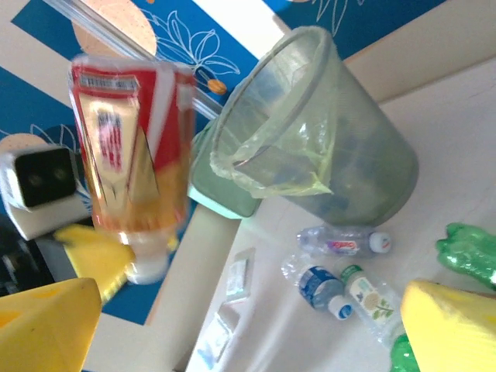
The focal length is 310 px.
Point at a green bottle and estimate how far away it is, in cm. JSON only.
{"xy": [467, 252], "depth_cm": 35.1}
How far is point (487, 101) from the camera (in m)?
0.491
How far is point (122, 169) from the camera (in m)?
0.159
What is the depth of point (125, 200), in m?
0.168
